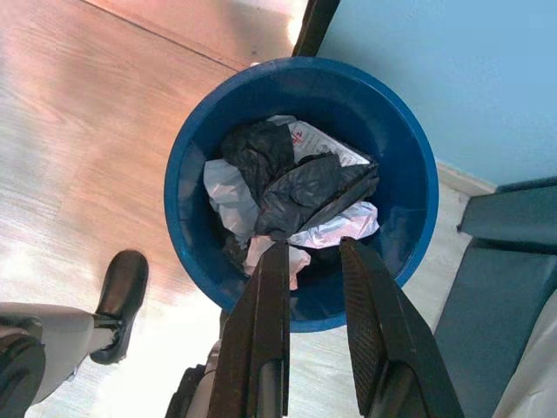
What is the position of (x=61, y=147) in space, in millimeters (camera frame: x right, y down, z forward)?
(-368, -97, 586)

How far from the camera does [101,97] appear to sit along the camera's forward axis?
1.971 feet

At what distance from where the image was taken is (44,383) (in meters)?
0.330

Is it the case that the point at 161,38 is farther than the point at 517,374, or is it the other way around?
the point at 161,38

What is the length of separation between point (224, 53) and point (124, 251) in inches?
15.36

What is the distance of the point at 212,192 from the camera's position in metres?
0.469

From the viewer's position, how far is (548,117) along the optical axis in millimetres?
378

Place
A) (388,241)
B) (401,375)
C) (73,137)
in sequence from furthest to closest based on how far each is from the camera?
(73,137)
(388,241)
(401,375)

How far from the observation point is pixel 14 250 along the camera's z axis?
57.7 cm

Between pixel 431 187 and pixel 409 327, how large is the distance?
0.358 metres

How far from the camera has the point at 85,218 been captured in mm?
592

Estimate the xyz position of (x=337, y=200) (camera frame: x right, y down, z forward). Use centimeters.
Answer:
(7.4, -0.6, 45.0)

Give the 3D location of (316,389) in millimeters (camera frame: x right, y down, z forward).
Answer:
(62, 314, 593)

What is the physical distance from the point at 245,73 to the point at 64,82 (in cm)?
40.4

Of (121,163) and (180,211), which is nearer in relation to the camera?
(180,211)

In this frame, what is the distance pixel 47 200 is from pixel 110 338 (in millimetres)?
253

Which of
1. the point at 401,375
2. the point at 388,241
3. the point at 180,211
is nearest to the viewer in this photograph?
the point at 401,375

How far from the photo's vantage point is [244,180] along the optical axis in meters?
0.461

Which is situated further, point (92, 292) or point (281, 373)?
point (92, 292)

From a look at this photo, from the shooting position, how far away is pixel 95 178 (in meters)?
0.594

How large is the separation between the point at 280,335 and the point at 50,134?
26.17 inches

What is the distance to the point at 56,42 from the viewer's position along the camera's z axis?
597mm

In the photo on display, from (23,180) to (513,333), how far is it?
798 millimetres
